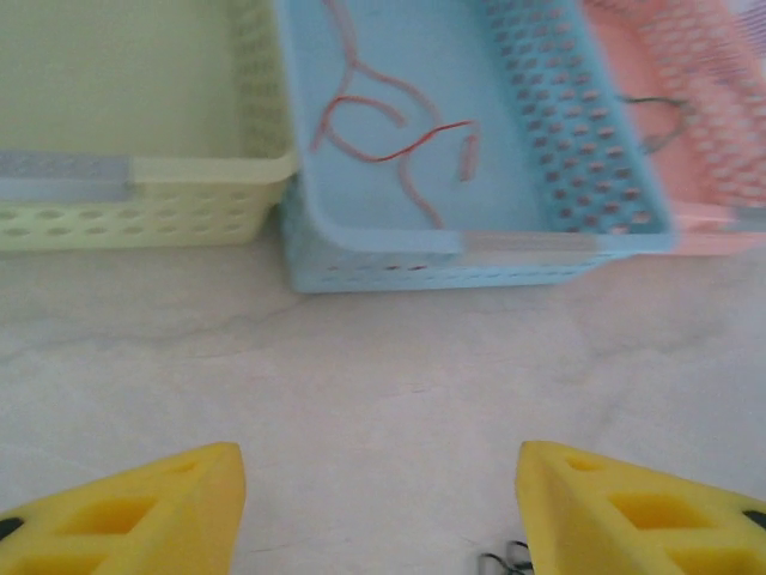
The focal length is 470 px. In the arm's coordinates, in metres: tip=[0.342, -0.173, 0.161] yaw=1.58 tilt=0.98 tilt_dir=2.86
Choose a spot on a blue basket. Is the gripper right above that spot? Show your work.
Blue basket: at (504, 246)
Spot straight below the gripper: (258, 500)
Gap right in the image ≈ 0.081 m
Gap up in the image ≈ 0.098 m
Image right, in the arm's axes = (cos(yaw), sin(yaw)) = (cos(1.58), sin(1.58)) = (-0.009, 1.000)
Image up, in the arm's axes = (-sin(yaw), cos(yaw)) = (-1.000, -0.009)
Move = gap right × image right + gap up × image up = 0.081 × (-0.009, 1.000) + 0.098 × (-1.000, -0.009) = (-0.099, 0.080) m
Goal = tip + move = (0.342, -0.173) + (-0.099, 0.080) = (0.243, -0.093) m
Length of the move = √((-0.099)² + 0.080²) = 0.127 m
Lined up (within 0.02 m)? 0.127 ≥ 0.02, so no
